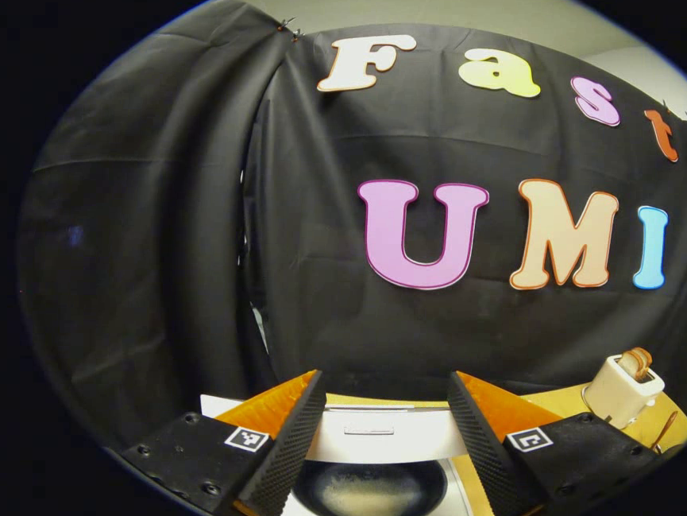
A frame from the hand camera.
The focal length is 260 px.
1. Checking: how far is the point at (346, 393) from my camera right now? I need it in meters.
~0.670 meters
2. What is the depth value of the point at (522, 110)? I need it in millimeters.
~401 millimeters
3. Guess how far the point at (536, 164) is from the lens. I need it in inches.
~16.5 inches
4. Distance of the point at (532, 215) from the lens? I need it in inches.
~17.3 inches
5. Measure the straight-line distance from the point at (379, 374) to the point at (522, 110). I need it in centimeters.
~88.1 centimeters
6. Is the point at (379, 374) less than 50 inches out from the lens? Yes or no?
Yes
